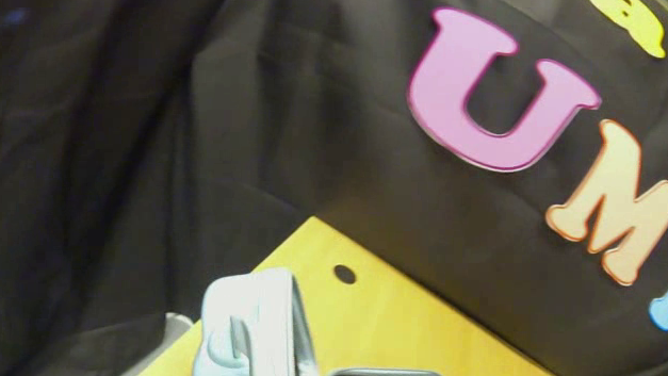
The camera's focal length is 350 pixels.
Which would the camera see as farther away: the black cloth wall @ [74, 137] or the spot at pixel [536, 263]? spot at pixel [536, 263]
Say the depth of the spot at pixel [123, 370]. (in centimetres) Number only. 85.4
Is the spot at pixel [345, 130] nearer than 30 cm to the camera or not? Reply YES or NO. NO.
